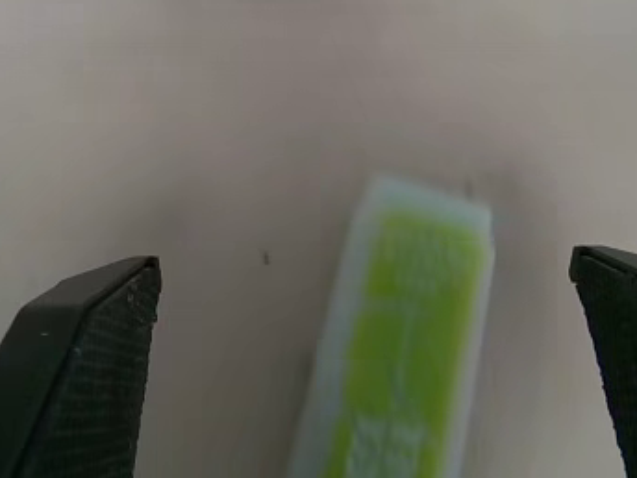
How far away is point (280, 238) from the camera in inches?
4.79

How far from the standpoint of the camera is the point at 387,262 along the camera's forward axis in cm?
12.4

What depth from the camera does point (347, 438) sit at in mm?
109

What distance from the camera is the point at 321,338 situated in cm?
11.6

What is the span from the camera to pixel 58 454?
0.214 ft

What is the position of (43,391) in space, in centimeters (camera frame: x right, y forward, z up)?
(-2.4, 6.5, -1.3)

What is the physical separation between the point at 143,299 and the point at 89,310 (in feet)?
0.057

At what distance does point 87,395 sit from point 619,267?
6.4 cm

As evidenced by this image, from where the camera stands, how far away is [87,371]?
0.238ft

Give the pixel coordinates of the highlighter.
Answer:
(384, 423)

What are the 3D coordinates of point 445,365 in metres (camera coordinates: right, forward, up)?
(0.020, 0.116, -0.020)

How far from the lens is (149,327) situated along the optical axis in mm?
95

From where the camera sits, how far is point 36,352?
0.069 metres
